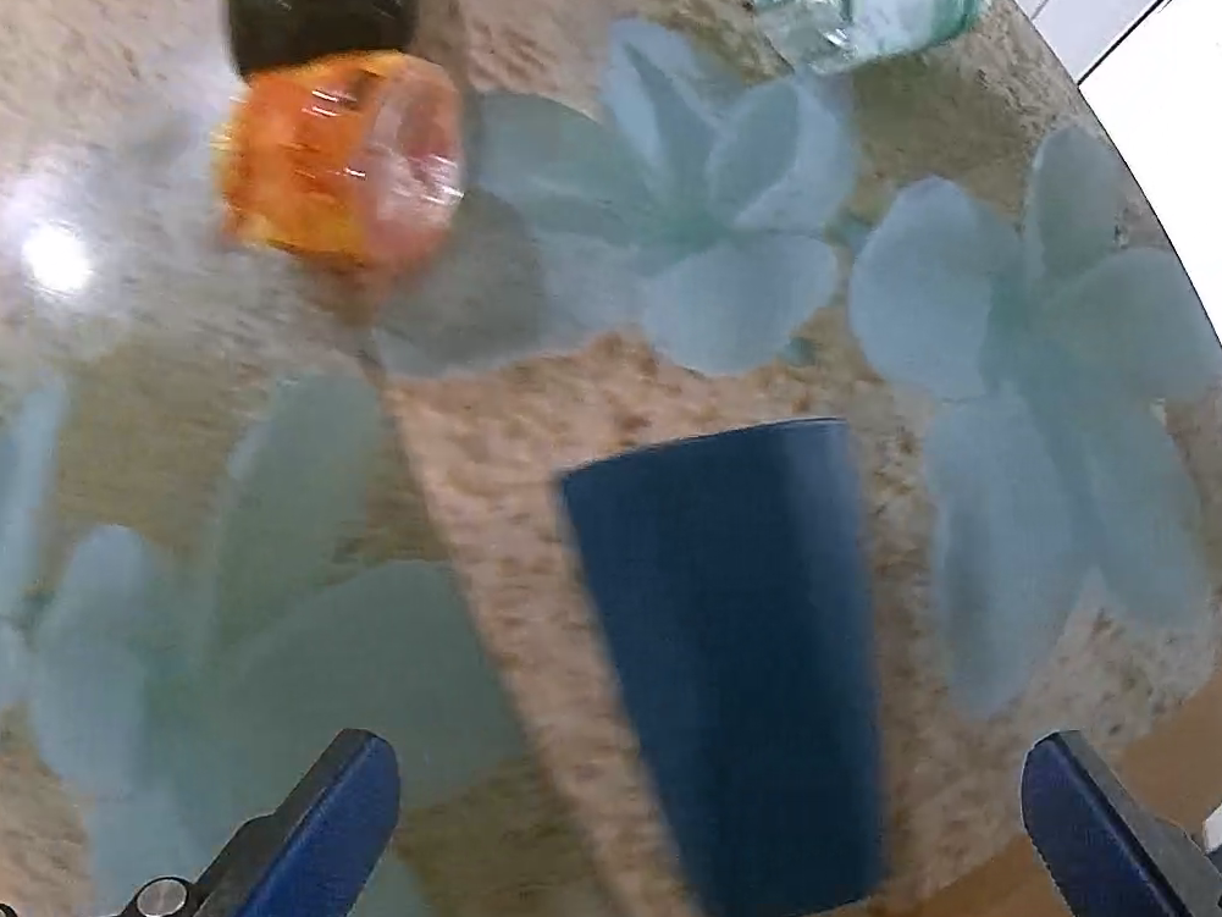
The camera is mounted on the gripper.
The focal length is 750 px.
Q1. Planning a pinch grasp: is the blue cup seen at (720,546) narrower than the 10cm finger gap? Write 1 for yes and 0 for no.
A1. 1

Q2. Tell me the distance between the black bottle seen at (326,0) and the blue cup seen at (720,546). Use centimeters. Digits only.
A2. 20.6

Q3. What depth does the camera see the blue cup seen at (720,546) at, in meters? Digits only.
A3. 0.161

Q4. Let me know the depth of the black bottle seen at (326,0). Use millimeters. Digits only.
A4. 165

